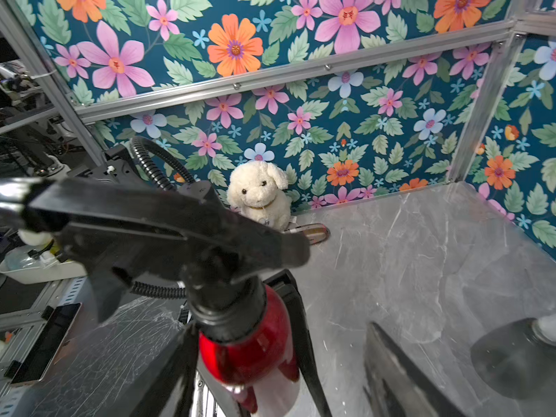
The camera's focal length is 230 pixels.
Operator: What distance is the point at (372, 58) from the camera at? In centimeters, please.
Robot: 52.6
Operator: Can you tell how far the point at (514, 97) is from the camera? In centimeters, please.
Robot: 57.2
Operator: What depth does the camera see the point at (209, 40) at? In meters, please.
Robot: 0.478
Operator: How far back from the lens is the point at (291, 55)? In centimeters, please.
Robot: 51.4
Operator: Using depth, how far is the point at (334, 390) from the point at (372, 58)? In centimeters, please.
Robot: 64.0
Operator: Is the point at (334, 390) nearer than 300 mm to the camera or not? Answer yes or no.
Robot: No.
